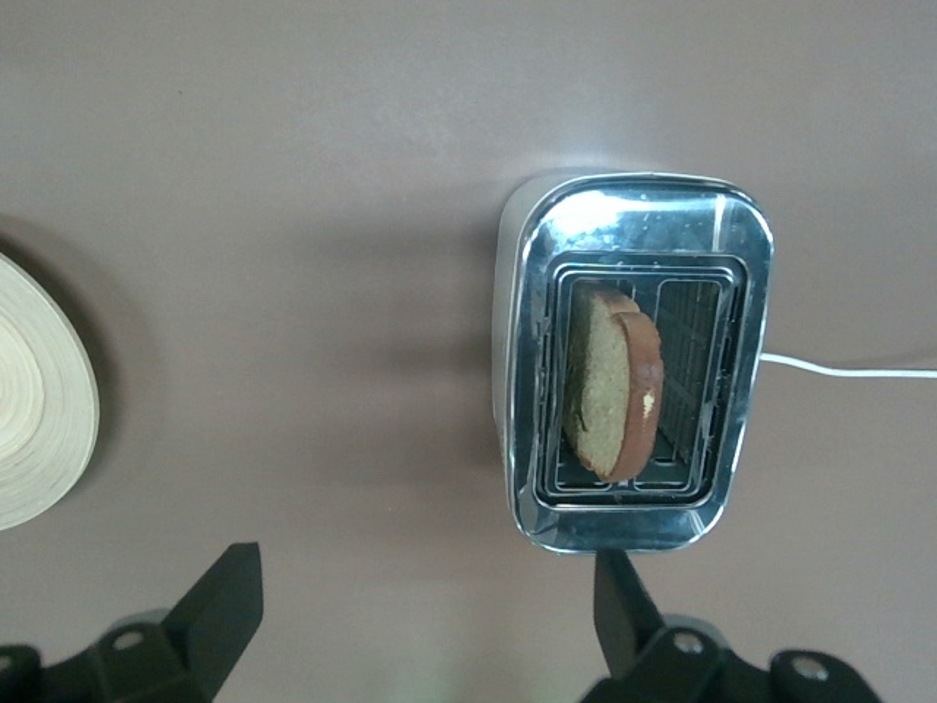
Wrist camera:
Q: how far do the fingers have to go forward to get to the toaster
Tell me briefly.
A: The toaster: 16.9 cm.
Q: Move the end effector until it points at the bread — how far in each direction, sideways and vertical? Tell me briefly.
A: Roughly 9.0 cm to the right and 2.0 cm up.
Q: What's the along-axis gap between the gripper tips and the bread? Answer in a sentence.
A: It's 15.3 cm.
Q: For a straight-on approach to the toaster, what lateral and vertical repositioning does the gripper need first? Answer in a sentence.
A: Shift it 13.1 cm to the right and 10.4 cm up.
